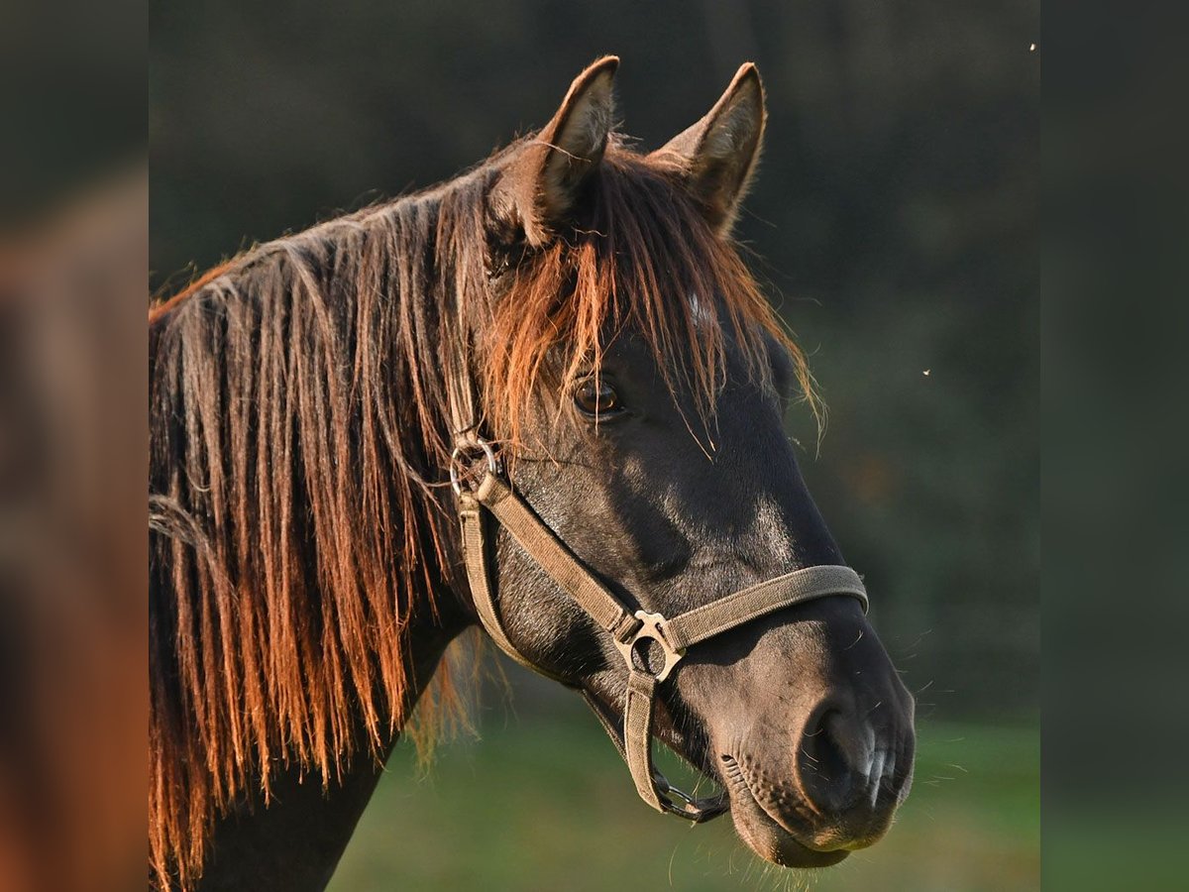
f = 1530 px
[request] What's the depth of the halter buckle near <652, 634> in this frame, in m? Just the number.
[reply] 1.232
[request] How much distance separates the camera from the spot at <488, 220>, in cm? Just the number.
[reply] 130.1
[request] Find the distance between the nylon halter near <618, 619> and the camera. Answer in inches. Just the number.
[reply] 48.6
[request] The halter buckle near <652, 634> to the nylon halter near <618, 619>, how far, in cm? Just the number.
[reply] 2.9
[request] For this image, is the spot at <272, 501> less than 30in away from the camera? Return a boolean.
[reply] False
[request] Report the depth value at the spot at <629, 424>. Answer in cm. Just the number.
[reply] 124.5
